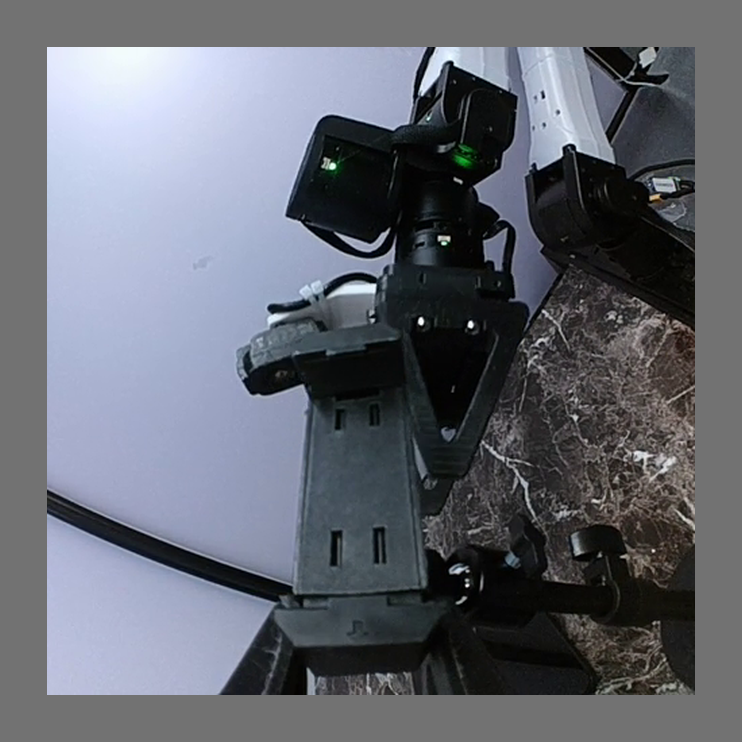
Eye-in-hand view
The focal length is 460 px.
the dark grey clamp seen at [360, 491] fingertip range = 29 mm
